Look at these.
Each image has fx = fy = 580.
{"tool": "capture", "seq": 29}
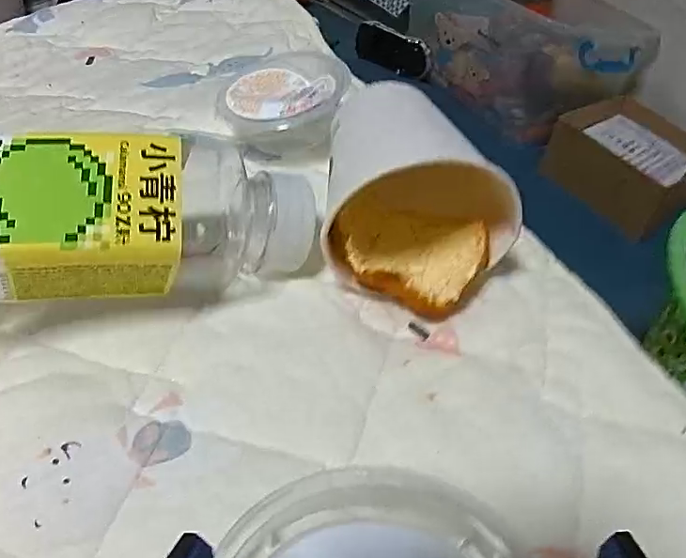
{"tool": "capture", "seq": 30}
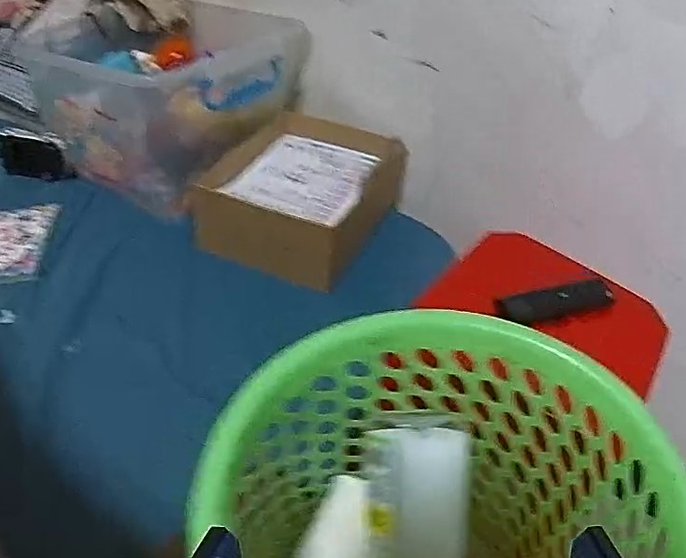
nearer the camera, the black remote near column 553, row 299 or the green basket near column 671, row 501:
green basket
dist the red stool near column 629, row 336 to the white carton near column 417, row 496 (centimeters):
41.8
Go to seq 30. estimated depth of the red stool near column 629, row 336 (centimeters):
62.1
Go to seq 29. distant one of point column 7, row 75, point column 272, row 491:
point column 7, row 75
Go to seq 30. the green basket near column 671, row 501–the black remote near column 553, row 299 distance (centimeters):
37.4
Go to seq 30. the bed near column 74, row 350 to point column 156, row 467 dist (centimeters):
20.4
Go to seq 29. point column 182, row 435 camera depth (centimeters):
18.0
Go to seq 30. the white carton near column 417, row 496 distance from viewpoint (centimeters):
33.0
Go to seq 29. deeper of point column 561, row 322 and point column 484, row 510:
point column 561, row 322
